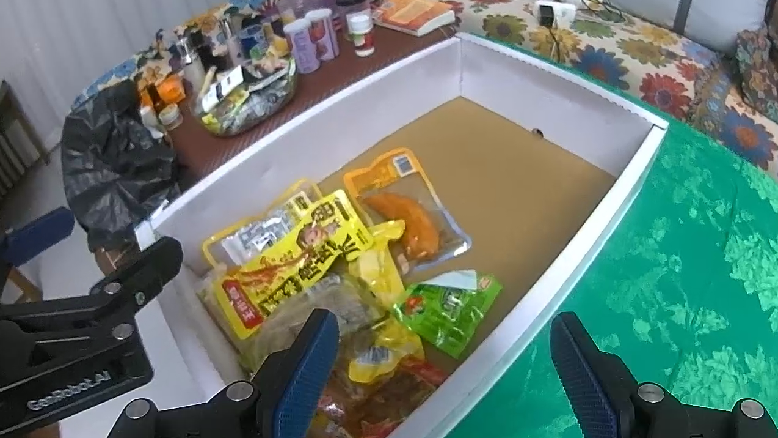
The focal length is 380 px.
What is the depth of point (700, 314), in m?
0.322
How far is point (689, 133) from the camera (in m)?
0.513
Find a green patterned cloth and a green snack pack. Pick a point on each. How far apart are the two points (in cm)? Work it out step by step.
Green patterned cloth: pixel (725, 293), depth ≈ 33.3 cm
Green snack pack: pixel (443, 313), depth ≈ 33.0 cm
Offset across the image ≈ 32.3 cm
Depth offset = 33.3 - 33.0 = 0.3 cm
Total distance = √(offset across the image² + depth offset²) = √(32.3² + 0.3²) = 32.3 cm
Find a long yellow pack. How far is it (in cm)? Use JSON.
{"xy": [331, 230], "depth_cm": 35.9}
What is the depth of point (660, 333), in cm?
31.6
